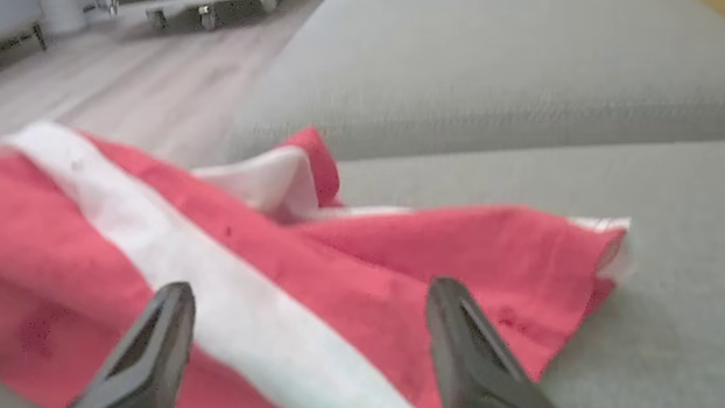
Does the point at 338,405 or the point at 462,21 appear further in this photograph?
the point at 462,21

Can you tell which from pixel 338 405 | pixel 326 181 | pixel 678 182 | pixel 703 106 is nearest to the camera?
pixel 338 405

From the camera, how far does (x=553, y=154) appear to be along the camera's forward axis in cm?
36.6

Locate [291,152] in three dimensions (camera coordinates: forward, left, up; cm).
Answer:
(25.4, 3.1, 2.3)

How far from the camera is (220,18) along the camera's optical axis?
9.295ft

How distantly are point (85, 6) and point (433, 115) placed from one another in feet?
10.975

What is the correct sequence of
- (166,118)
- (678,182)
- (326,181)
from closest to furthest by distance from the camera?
(326,181), (678,182), (166,118)

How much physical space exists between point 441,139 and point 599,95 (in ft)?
0.454

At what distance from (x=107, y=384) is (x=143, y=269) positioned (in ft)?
0.317

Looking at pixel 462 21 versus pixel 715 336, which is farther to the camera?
pixel 462 21

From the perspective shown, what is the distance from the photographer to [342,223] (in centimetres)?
22.7

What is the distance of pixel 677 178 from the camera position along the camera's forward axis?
31.6 centimetres

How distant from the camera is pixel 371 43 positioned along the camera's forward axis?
2.187ft

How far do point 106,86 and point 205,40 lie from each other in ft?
1.860

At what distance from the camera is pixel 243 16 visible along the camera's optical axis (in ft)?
9.086

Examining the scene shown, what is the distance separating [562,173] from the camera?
0.335m

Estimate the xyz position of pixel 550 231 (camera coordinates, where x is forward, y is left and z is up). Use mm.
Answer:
(205, -64, -10)

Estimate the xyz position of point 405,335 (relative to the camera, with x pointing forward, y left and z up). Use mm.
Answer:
(173, -13, -40)

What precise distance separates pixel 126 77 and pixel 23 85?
47.5 cm

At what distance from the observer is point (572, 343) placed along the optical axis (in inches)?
8.16

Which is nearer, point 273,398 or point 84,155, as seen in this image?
point 273,398

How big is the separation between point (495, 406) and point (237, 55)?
87.18 inches

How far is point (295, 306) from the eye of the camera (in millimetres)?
174
